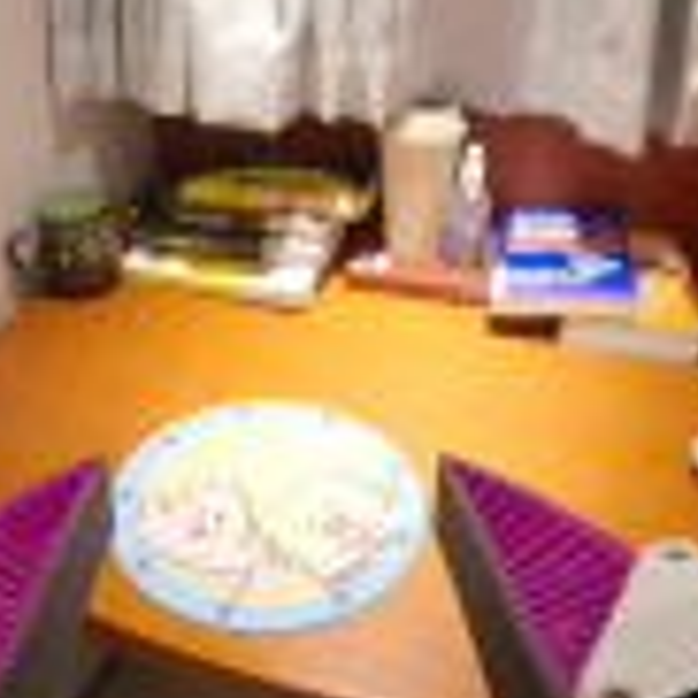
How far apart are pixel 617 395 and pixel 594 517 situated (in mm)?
150

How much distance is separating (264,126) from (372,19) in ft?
0.456

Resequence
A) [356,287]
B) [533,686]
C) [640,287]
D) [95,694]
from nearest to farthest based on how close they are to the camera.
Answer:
[533,686]
[640,287]
[356,287]
[95,694]

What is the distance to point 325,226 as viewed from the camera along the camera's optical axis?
2.241 feet

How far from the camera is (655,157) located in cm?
70.5

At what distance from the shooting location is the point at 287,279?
0.679m

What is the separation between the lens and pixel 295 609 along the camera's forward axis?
0.392 meters

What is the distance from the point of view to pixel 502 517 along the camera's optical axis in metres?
0.132

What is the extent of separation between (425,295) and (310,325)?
12.8cm

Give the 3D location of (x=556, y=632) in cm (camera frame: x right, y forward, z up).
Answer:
(3.3, 9.4, -4.6)

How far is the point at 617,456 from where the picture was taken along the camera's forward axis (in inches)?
19.90

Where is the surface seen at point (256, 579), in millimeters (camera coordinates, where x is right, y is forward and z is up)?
(-54, 410, -149)

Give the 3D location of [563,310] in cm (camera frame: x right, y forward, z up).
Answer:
(20.1, 60.7, 2.9)

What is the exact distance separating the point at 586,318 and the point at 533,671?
1.846ft

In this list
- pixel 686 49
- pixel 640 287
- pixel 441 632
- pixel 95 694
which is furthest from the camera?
pixel 95 694

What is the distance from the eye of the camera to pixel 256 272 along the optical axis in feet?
2.262

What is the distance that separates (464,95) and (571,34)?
0.453 ft

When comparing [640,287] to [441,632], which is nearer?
[441,632]

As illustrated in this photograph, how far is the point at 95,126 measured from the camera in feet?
2.384

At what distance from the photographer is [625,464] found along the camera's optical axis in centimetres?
49.6

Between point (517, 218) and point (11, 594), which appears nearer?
point (11, 594)

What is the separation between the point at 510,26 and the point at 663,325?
33.3 cm

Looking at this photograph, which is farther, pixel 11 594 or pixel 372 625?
pixel 372 625
